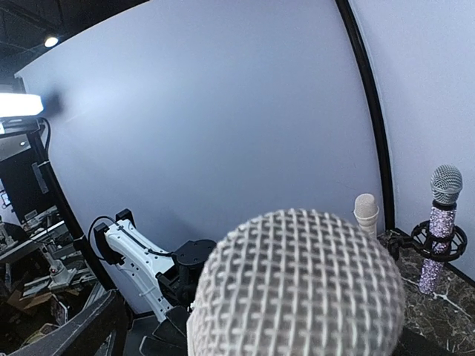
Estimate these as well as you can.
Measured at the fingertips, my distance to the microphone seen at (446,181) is 13 in.
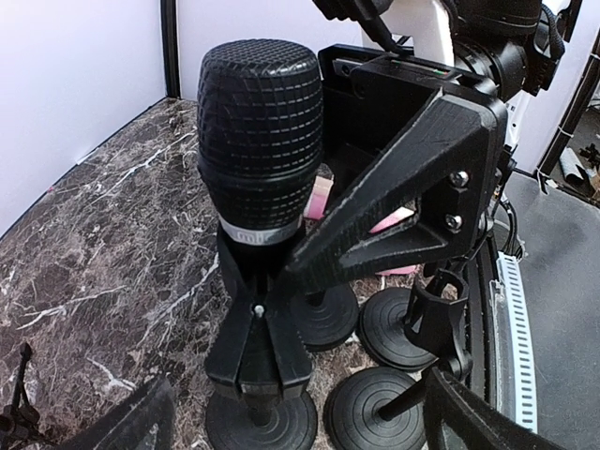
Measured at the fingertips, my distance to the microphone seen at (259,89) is 4 in.
